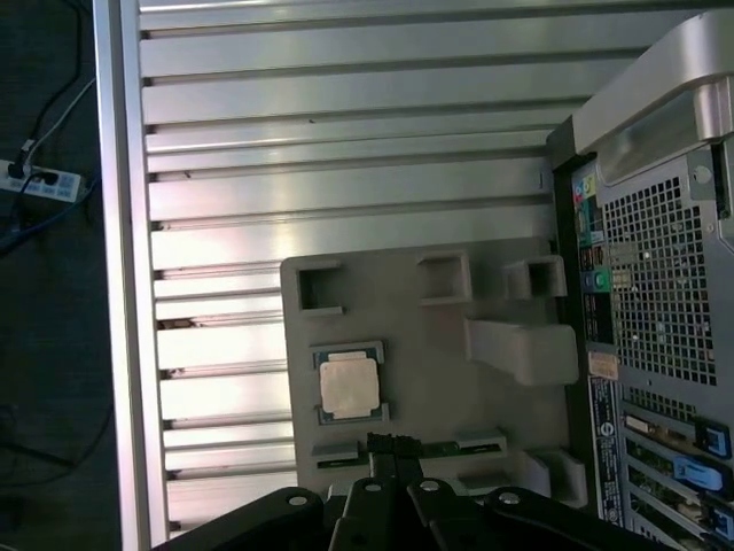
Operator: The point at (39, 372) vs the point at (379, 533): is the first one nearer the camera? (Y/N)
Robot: N
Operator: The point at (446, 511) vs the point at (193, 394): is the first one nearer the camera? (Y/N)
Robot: Y
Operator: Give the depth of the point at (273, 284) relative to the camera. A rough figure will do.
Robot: 14 inches
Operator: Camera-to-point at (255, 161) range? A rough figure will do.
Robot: 14 inches
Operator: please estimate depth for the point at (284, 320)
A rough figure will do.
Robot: 14 inches
